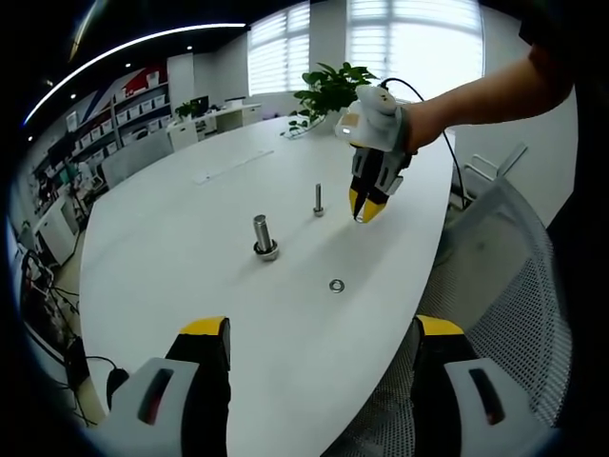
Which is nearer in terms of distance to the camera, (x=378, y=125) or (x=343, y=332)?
(x=378, y=125)

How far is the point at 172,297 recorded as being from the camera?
225mm

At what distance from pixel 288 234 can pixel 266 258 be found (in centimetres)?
6.4

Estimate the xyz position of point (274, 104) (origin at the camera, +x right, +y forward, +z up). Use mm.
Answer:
(-753, 3148, 2396)

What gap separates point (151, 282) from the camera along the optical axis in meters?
0.239

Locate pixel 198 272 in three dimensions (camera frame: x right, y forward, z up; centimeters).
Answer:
(-17.4, 26.1, -5.9)

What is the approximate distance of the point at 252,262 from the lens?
28.1 centimetres

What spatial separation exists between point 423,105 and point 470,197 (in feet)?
4.503

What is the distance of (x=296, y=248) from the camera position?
11.98 inches

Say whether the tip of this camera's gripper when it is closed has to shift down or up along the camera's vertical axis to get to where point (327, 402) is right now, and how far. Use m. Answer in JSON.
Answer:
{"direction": "down", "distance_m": 0.105}

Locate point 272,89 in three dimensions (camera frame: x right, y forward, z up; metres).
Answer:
(-0.789, 3.007, 2.662)

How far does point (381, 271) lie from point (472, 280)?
5.40 inches

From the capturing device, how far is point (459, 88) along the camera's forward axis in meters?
0.177

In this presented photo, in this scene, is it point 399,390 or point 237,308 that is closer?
point 399,390

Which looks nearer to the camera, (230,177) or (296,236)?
(296,236)

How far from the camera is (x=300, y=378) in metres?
0.164

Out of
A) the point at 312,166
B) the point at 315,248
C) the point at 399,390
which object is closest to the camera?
the point at 399,390

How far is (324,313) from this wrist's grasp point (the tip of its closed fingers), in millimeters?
113

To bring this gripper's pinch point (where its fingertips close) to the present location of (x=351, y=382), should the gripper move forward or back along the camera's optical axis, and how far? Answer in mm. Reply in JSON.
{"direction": "forward", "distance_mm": 45}

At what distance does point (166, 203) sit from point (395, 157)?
52.6 centimetres

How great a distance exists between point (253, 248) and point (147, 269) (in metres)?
0.209

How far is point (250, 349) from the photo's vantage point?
18.5 cm

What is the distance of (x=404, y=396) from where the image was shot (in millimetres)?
136

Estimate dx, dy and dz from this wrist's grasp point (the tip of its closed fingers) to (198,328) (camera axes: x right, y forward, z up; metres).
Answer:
(-0.065, -0.031, 0.008)

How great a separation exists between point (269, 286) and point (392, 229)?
0.745ft

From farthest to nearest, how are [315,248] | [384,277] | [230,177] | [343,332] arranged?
[230,177] → [315,248] → [384,277] → [343,332]

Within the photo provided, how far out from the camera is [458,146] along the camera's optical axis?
5.821 ft
